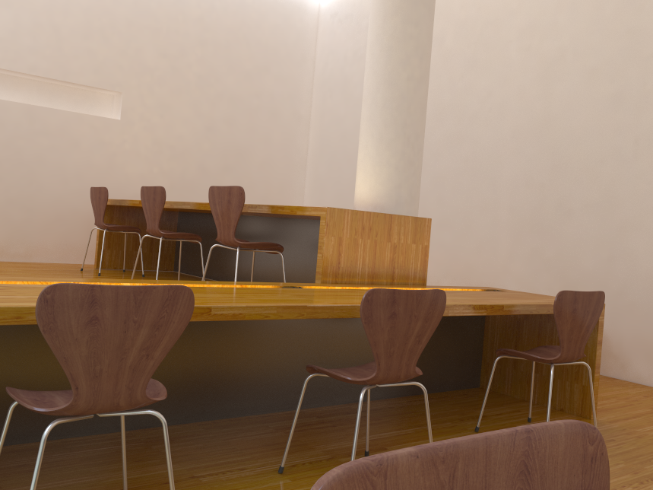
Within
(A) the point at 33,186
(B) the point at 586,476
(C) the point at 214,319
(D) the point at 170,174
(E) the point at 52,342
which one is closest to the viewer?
(B) the point at 586,476

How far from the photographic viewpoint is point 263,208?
3.80 m

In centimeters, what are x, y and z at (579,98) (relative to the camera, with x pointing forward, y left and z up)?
(509, -192, 111)

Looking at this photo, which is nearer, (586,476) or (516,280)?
(586,476)

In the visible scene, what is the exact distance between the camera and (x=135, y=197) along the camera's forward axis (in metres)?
6.52

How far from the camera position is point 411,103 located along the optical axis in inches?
168

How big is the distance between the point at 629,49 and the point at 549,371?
8.32ft

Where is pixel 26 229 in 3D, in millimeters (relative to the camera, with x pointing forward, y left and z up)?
(5924, 2642, 138)

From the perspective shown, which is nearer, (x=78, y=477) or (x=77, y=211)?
(x=78, y=477)

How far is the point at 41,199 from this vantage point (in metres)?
5.98

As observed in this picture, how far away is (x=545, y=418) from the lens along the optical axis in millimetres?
3466

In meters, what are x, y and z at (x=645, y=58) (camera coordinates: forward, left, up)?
(4.70, -2.23, 1.31)

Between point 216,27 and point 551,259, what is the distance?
4.11 m

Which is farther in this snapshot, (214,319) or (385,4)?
(385,4)

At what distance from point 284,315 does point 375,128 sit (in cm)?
228

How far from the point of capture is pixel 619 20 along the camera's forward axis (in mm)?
4866

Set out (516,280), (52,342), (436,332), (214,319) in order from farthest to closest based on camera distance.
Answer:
(516,280), (436,332), (214,319), (52,342)

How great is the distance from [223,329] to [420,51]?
2.32 m

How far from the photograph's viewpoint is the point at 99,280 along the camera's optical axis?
8.44 feet

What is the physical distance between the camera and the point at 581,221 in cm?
503

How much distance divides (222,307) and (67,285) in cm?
65

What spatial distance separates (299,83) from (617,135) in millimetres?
3826

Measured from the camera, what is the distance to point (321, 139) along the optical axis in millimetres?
7563
